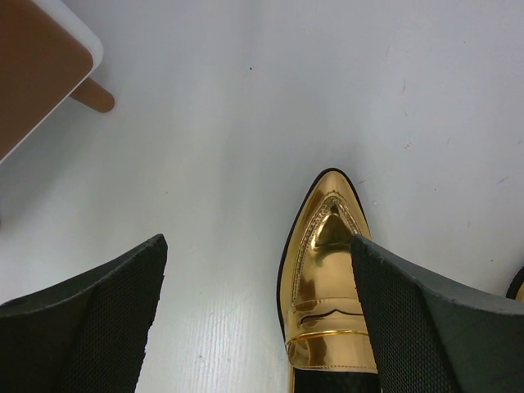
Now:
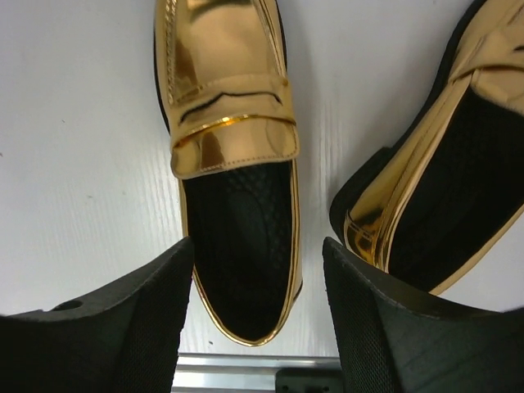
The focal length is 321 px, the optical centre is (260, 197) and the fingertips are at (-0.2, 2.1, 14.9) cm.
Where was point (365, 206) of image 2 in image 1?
out of view
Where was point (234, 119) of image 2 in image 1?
[342, 331]
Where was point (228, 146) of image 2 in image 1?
[335, 351]
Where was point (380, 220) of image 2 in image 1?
out of view
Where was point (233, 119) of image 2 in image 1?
[342, 331]
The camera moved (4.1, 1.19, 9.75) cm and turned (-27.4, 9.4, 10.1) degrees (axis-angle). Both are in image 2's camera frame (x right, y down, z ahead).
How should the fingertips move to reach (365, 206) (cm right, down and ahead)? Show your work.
Match in image 1: out of view, so can't triangulate
Depth ~ 21.6 cm
Right of the camera = (x - centre x) * depth / focal length = (365 - 260) * 21.6 / 321 = 7.1 cm
Down from the camera = (y - centre y) * depth / focal length = (206 - 197) * 21.6 / 321 = 0.6 cm
Offset = (right, down, depth) - fingertips = (7.1, 0.6, 21.6) - (-0.2, 2.1, 14.9) = (7.3, -1.5, 6.7) cm
Would the fingertips close on that exact spot? no
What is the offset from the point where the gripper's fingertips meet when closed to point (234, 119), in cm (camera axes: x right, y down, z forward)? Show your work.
Match in image 1: (342, 331)
Lens distortion: small
Without the rotation = (342, 331) rotated by (27.4, -9.4, -10.1) degrees = (291, 159)
Shift in x = 291 - 234 = 57 px
Pixels from centre = 291 - 260 = 31 px
Depth = (focal length * move right - pixels from centre * move ahead) / shift = (321 * 4.1 - 31 * 9.75) / 57 = (1316.1 - 302.25) / 57 = 1013.85 / 57 = 17.8 cm
Right of the camera = (x - centre x) * depth / focal length = (234 - 260) * 17.8 / 321 = -1.4 cm
Down from the camera = (y - centre y) * depth / focal length = (119 - 197) * 17.8 / 321 = -4.3 cm
Offset = (right, down, depth) - fingertips = (-1.4, -4.3, 17.8) - (-0.2, 2.1, 14.9) = (-1.2, -6.4, 2.9) cm
Would the fingertips close on that exact spot? no
